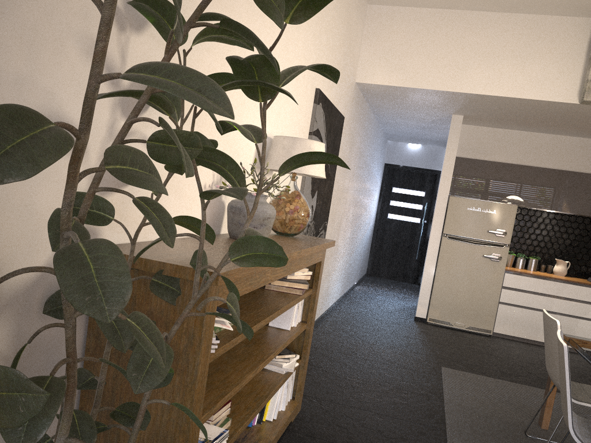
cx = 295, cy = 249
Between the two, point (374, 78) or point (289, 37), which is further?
point (374, 78)

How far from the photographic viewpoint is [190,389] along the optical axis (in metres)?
1.60

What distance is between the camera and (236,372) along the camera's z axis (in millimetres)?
2260

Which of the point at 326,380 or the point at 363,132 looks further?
the point at 363,132

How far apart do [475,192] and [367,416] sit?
166 inches

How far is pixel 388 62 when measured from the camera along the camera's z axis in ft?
18.0

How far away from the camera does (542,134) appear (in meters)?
6.85

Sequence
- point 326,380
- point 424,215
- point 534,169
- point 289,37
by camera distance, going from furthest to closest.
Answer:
point 424,215, point 534,169, point 326,380, point 289,37

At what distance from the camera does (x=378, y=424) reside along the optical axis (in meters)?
3.41

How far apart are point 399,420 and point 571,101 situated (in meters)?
3.67

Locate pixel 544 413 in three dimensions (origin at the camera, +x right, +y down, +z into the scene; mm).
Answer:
(1826, 1205, 3748)

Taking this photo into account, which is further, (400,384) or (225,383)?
(400,384)

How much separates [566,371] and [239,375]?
155 cm

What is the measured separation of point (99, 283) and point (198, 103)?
0.83 ft

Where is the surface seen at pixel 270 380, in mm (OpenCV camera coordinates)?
(-142, 743, 2887)

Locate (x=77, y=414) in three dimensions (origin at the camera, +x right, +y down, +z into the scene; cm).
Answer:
(-43, 33, 102)

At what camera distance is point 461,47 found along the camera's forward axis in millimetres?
5286

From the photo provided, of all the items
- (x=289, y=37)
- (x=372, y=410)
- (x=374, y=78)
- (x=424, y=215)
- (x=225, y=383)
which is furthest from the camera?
(x=424, y=215)

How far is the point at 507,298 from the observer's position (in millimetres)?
6539

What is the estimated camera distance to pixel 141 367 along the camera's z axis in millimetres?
1085

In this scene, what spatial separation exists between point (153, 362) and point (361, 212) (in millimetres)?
7083

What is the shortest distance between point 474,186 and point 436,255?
1063 mm

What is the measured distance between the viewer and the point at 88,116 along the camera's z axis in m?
0.64
